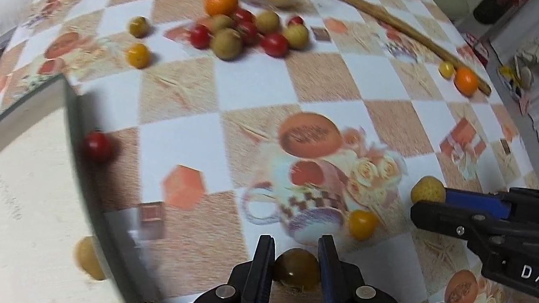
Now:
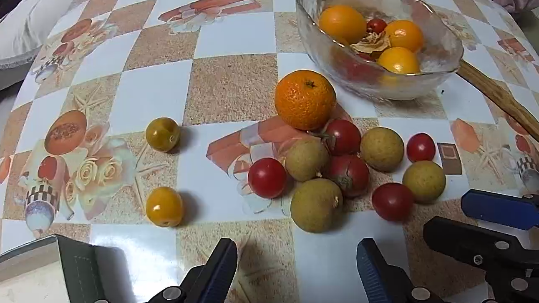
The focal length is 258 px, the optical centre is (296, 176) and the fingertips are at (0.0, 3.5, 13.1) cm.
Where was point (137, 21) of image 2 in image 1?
out of view
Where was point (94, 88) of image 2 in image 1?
[84, 18]
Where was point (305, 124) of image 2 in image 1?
[220, 11]
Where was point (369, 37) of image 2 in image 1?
out of view
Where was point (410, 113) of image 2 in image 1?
[291, 12]
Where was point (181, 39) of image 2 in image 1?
out of view
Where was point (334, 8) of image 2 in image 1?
out of view
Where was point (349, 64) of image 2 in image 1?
out of view
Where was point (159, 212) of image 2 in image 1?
[133, 54]
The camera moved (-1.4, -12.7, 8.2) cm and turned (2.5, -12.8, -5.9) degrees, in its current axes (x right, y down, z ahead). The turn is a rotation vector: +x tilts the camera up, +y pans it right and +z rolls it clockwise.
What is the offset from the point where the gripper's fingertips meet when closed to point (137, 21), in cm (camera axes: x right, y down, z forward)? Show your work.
In image 1: out of view, so can't triangulate
Depth by eye ≈ 19.4 cm
Right of the camera ≈ -16.6 cm
Down from the camera ≈ -16.1 cm
Offset = (right, down, depth) − fingertips = (-16.6, -16.1, 19.4) − (0.0, 3.5, 13.1) = (-16.6, -19.6, 6.3) cm
Between the fingers? no
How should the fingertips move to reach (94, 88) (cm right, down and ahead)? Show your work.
In image 1: (84, 18)
Lens distortion: too large to triangulate
Depth by eye ≈ 16.2 cm
Right of the camera ≈ -17.4 cm
Down from the camera ≈ -7.7 cm
Offset = (right, down, depth) − fingertips = (-17.4, -7.7, 16.2) − (0.0, 3.5, 13.1) = (-17.4, -11.2, 3.1) cm
Between the fingers? no
